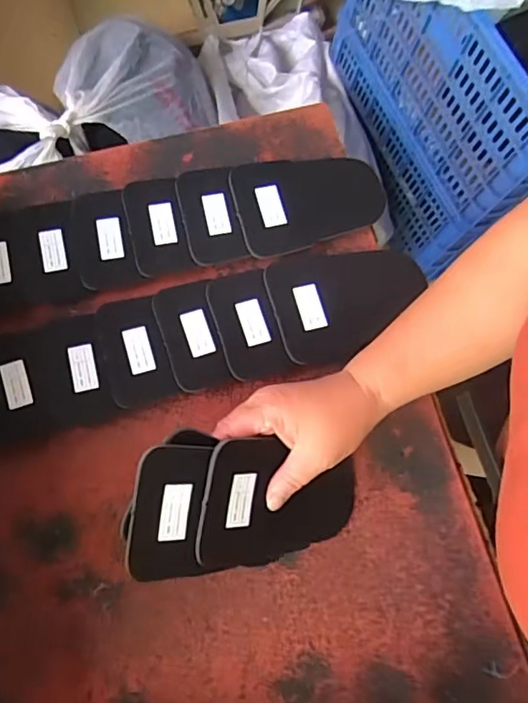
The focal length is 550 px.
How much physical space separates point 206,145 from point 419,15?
70.0cm

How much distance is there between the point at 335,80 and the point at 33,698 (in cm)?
130.8

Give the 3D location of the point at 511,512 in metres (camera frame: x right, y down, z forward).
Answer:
(0.131, 0.088, 0.328)

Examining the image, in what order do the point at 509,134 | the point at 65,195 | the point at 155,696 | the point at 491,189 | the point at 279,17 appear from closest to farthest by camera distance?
the point at 155,696 < the point at 65,195 < the point at 509,134 < the point at 491,189 < the point at 279,17

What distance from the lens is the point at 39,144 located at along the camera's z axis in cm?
96.2

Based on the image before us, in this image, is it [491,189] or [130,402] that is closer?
[130,402]

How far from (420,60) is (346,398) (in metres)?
0.88

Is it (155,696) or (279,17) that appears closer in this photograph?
(155,696)

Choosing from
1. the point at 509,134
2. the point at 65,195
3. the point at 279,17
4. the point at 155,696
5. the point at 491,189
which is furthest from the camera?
the point at 279,17

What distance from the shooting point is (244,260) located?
49.8 centimetres

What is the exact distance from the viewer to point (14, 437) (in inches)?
17.22

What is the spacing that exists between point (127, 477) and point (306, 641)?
0.19 m

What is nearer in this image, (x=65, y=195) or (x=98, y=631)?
(x=98, y=631)

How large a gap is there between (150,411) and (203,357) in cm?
6.6

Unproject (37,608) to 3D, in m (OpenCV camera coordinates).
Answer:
(-0.184, 0.204, 0.419)

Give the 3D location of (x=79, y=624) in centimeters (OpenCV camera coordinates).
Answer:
(-14.9, 21.4, 42.0)

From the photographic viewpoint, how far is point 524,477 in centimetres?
32.5

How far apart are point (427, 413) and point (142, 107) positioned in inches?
34.58

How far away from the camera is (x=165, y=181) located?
49.9cm

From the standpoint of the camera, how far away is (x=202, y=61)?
1.26 meters

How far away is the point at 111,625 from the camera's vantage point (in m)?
0.42

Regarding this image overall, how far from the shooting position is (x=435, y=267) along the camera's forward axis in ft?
4.25

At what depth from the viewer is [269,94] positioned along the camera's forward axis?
131.1cm
